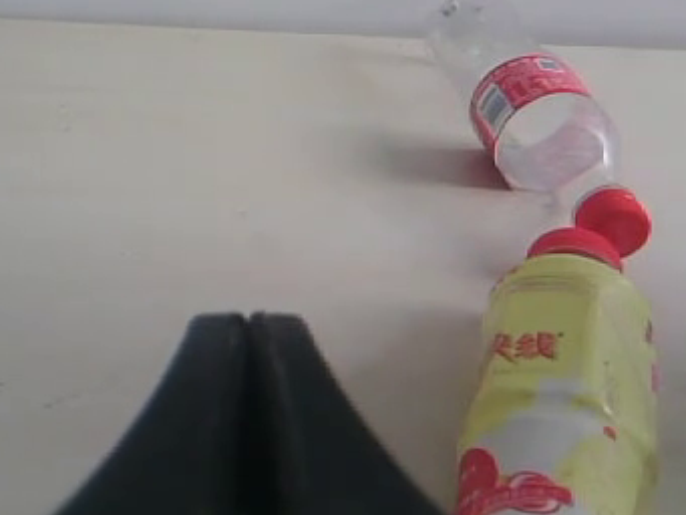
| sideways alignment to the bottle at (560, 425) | right by 9.6 cm |
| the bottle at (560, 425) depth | 31.1 cm |
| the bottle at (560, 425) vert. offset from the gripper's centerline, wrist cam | down by 12.5 cm |
